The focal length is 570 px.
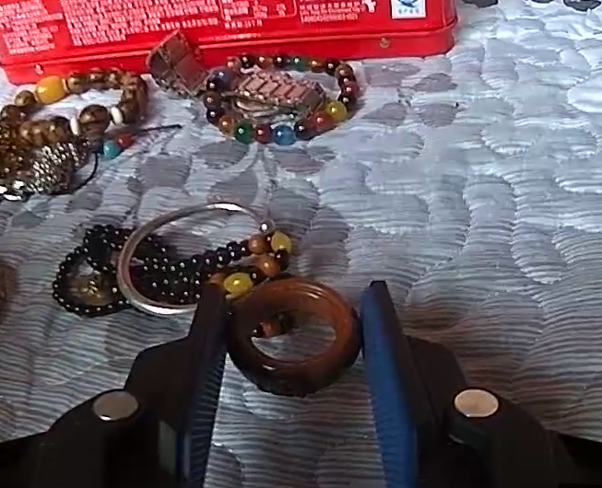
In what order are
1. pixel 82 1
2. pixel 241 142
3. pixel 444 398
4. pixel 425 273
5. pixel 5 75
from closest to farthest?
pixel 444 398 < pixel 425 273 < pixel 241 142 < pixel 82 1 < pixel 5 75

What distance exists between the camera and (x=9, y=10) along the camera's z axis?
0.242 meters

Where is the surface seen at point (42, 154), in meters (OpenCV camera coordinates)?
(-0.108, -0.035, 0.218)

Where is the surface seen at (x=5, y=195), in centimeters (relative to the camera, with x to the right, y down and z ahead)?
(-11.7, -1.6, 20.4)

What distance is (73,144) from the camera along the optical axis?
0.212 m

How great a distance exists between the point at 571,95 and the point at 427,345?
0.525 feet

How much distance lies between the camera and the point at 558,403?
12.1 cm

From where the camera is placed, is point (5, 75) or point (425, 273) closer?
point (425, 273)

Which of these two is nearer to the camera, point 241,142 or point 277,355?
point 277,355

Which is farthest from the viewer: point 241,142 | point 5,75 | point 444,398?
point 5,75

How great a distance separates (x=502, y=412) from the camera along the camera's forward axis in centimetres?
7.4

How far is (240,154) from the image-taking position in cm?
20.7

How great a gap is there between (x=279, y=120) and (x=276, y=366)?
12.5 cm

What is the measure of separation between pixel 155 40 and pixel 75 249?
0.401 ft

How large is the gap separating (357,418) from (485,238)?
0.222 ft

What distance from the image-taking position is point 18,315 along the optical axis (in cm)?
16.3

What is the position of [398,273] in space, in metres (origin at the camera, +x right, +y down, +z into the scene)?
(0.027, 0.009, 0.159)

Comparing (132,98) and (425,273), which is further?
(132,98)

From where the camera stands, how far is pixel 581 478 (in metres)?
0.067

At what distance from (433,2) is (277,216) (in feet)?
0.393

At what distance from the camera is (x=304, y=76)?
0.241 meters

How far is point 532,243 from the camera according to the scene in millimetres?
157

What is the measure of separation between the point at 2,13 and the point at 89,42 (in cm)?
5.3
